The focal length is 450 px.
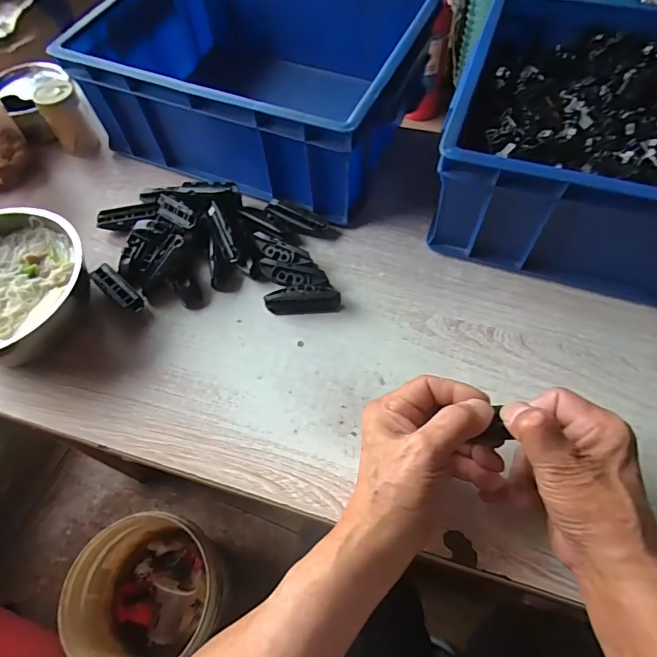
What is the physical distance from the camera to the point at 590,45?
456 millimetres

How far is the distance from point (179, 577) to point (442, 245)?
2.878 feet

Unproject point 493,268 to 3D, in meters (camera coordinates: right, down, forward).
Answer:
(0.165, -0.060, 0.458)

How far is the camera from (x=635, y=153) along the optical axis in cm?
35.9

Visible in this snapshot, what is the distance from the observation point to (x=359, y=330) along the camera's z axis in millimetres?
429

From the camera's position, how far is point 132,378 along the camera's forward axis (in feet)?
1.363

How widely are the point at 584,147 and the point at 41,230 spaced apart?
1.628 ft

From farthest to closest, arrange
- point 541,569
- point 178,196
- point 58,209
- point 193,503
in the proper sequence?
point 193,503 > point 58,209 > point 178,196 > point 541,569

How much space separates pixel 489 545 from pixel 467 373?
0.137 m

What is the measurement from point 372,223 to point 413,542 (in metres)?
0.322

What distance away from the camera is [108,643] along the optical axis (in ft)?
2.677

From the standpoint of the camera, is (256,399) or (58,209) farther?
(58,209)

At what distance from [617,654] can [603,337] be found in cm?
25.3

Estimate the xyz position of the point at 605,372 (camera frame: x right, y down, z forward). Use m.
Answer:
(0.241, 0.039, 0.401)

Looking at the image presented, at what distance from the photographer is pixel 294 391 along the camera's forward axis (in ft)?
1.320

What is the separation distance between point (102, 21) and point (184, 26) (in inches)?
5.12

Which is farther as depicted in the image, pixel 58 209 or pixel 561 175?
pixel 58 209

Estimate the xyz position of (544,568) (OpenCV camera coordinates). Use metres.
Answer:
(0.155, 0.172, 0.329)

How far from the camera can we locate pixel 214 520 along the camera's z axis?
1.069 m

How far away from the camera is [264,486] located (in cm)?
36.2

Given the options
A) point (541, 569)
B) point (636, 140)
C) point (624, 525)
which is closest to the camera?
point (624, 525)

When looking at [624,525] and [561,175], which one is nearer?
[624,525]

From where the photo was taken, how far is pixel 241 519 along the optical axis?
104.9cm
